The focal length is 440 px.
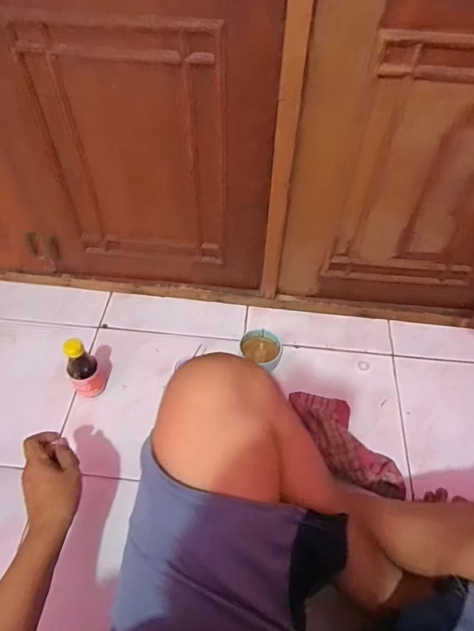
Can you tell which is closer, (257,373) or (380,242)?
(257,373)

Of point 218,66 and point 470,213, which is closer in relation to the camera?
point 218,66

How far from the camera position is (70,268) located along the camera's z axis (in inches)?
37.48

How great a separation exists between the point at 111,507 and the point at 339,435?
390mm

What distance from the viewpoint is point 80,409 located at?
804 millimetres

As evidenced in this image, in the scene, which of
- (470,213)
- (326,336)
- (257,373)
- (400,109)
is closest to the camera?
(257,373)

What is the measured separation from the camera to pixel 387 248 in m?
0.822

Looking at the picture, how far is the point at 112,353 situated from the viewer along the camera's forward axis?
88.5 cm

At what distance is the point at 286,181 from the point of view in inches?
28.67

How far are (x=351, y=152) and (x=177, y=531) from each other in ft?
1.894

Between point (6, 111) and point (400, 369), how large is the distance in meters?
0.814

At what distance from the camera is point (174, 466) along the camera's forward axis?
0.429 metres

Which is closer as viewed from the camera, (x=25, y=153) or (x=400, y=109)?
(x=400, y=109)

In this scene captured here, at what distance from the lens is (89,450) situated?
0.738 m

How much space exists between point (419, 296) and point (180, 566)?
70.7 cm

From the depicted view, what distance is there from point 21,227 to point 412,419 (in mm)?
840

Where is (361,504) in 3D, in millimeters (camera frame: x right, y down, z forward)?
(160, 243, 558)

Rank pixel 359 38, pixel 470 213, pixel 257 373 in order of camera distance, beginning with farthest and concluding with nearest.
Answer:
pixel 470 213, pixel 359 38, pixel 257 373

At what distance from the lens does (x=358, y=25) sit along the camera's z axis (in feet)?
1.811

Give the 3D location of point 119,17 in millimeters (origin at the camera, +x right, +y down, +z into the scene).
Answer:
(-151, -384, 581)

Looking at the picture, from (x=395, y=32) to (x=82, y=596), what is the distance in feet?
2.836

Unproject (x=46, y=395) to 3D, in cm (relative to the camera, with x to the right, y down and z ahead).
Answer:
(-39.6, 16.7, 91.2)

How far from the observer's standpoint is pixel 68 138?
0.728m
